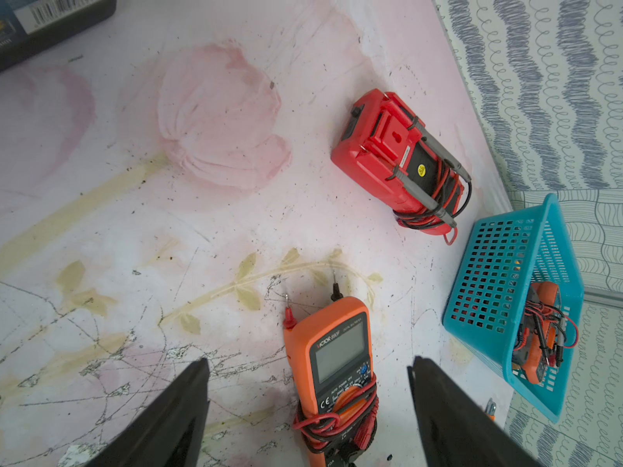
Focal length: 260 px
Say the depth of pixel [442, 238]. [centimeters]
about 41.7 centimeters
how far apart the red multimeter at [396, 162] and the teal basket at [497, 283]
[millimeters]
about 257 millimeters
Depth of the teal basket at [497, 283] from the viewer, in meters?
about 0.383 meters
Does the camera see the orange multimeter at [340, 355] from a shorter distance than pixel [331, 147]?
yes
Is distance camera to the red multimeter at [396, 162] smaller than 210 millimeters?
no
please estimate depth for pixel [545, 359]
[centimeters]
about 48.6 centimeters
